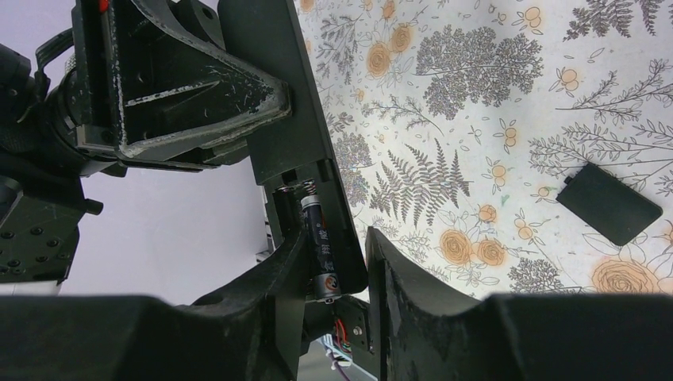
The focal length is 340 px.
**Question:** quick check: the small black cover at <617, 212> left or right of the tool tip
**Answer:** right

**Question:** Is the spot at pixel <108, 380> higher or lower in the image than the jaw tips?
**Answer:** lower

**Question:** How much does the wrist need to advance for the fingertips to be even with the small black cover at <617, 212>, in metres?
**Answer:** 0.068

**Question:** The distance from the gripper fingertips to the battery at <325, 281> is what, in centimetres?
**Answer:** 2.1

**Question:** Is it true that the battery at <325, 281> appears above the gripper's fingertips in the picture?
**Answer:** no

